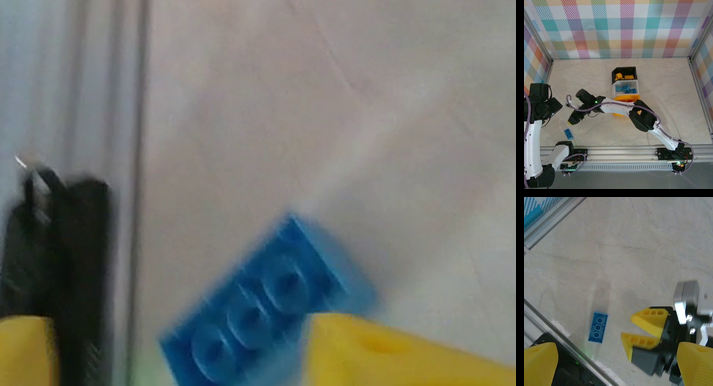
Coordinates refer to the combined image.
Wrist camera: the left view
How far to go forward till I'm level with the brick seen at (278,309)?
0.07 meters ahead.
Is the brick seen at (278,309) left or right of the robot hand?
Easy: right.
